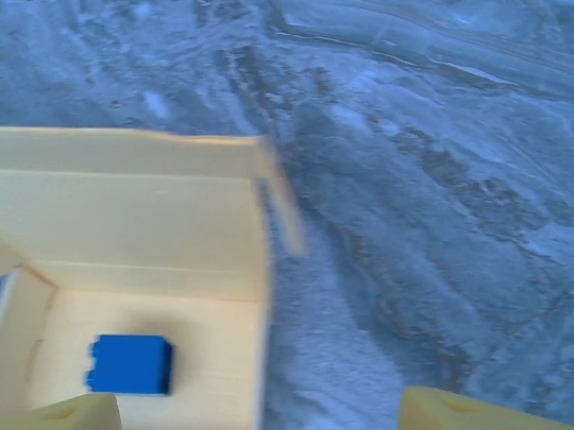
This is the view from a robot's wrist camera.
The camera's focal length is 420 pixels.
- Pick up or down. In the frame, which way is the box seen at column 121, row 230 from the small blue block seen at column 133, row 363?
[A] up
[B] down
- A
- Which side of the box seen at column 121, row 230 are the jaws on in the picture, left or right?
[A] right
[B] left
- A
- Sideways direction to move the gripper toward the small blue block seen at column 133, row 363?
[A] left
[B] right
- A
